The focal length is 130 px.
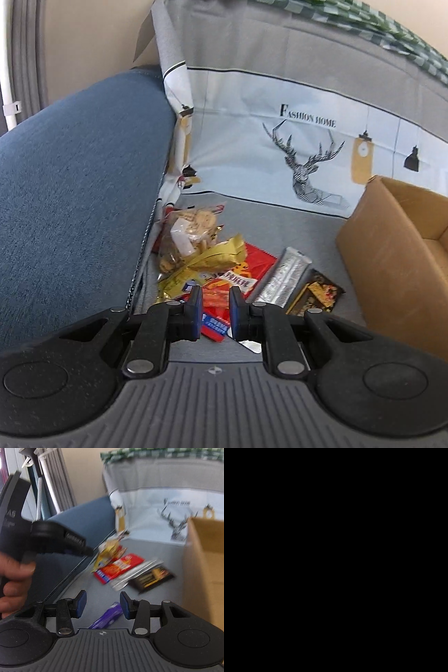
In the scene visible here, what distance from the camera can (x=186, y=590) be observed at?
218 millimetres

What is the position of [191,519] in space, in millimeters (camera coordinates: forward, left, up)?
(286, -214, 110)

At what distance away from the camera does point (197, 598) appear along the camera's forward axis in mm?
136

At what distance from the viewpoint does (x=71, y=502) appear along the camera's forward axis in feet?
2.968

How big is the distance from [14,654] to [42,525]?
0.132 m

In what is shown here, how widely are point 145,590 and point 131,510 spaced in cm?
43.2

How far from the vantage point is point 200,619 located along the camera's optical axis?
5.9cm

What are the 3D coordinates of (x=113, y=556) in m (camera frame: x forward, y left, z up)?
(0.405, -0.005, 0.012)

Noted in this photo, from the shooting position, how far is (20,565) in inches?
4.83

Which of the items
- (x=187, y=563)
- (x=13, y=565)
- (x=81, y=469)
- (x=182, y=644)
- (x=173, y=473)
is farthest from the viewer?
(x=81, y=469)

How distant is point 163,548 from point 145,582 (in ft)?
0.631

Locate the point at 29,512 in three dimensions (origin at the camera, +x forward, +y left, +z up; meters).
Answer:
(0.796, 0.631, 0.380)

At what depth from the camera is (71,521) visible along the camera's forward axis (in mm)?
359

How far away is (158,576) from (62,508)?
0.827 metres

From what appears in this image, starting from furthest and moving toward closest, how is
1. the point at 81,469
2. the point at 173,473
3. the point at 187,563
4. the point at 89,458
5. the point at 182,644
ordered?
the point at 81,469, the point at 89,458, the point at 173,473, the point at 187,563, the point at 182,644

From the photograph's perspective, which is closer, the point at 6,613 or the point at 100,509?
the point at 6,613

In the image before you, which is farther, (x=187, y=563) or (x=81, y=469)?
(x=81, y=469)

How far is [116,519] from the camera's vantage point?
0.520 m

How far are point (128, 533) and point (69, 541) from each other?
456mm

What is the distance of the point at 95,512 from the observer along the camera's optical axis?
1.482ft

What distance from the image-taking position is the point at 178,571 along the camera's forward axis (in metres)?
0.319

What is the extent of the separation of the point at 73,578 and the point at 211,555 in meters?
0.413

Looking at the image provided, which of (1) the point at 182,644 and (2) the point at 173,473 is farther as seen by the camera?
(2) the point at 173,473
